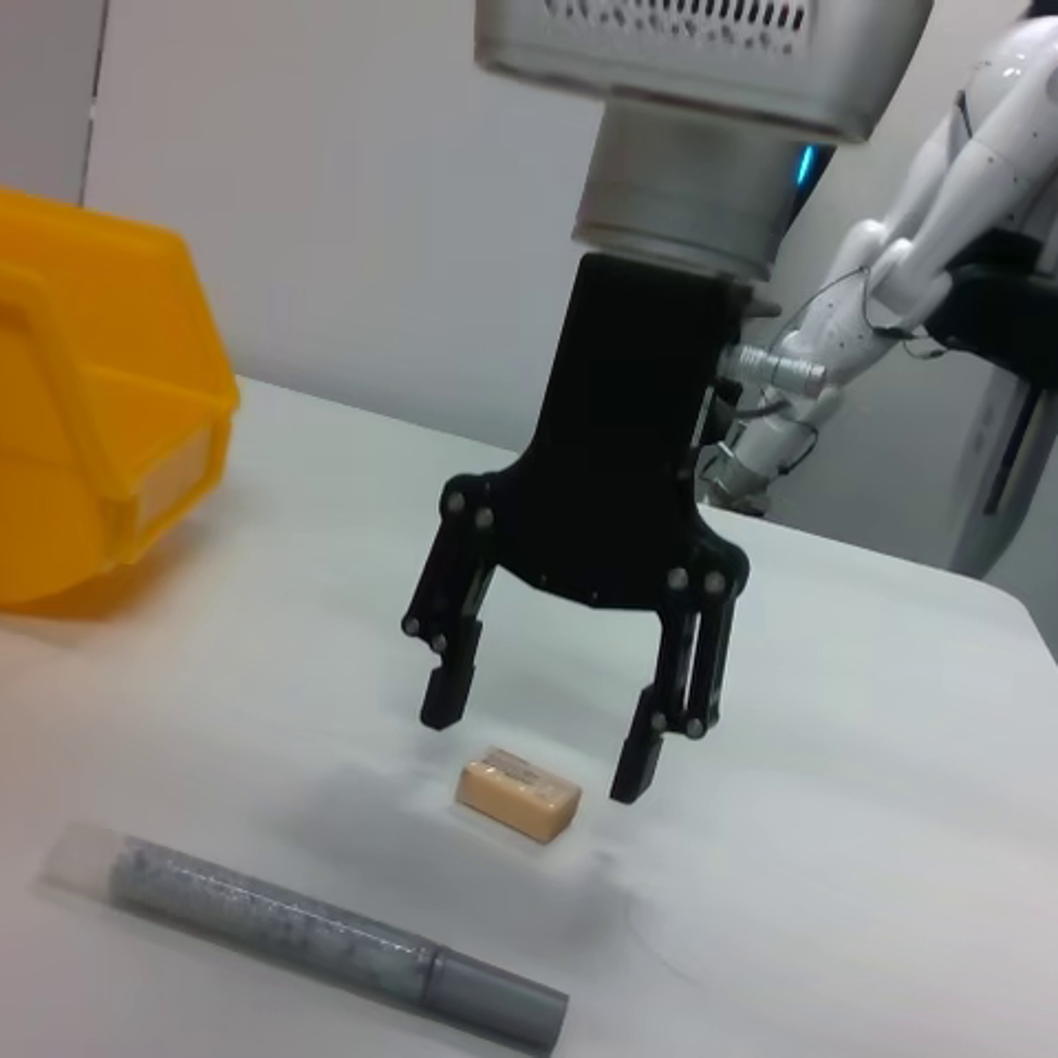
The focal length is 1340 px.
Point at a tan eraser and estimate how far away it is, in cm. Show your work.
Pixel: (527, 799)
Endpoints: (465, 767), (571, 820)
Apparent size = √((571 - 465)² + (820 - 767)²) = 119 px
True size ≈ 3.5 cm
Depth = focal length × true size / apparent size = 1340 × 3.5 / 119 = 39.4 cm
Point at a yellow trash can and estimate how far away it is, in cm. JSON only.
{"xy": [62, 397], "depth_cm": 42.2}
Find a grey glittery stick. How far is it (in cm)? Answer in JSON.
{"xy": [278, 924], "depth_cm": 32.0}
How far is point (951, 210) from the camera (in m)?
1.79
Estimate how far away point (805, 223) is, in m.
2.54
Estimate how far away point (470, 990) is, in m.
0.31
